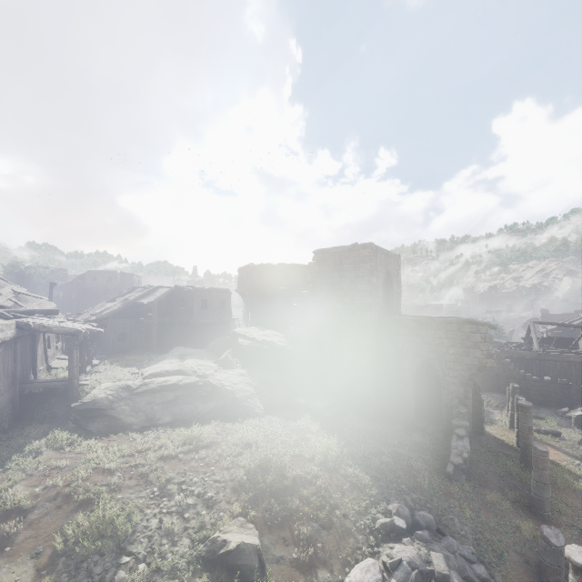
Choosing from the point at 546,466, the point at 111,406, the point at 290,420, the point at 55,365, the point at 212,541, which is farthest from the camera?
the point at 55,365

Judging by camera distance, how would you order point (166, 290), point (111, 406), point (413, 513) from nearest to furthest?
point (413, 513) → point (111, 406) → point (166, 290)

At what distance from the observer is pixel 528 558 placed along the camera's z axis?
29.8 feet

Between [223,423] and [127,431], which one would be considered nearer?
[127,431]

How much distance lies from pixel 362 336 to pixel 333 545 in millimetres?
11024

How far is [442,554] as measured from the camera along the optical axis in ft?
26.3

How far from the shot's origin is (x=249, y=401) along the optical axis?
53.1ft

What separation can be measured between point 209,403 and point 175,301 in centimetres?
1368

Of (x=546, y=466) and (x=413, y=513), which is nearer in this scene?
(x=413, y=513)

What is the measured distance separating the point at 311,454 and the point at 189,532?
17.3 feet

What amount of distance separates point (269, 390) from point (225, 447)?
22.2 ft

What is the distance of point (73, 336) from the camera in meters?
14.1

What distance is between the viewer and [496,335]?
2172 inches

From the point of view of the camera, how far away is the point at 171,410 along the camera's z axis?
1437 cm

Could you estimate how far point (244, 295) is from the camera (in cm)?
3719

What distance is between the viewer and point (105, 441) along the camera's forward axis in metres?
11.7

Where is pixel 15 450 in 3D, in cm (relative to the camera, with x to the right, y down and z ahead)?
(-960, 555, 1012)

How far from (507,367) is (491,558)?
2334 cm

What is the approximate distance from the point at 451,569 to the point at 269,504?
5.21m

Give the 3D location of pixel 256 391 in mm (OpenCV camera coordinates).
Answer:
(-2082, 6135, 17766)

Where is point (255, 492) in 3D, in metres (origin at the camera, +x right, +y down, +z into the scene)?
(-1.13, 6.50, 9.39)

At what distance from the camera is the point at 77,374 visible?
14000mm

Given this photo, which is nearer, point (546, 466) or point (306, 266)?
point (546, 466)
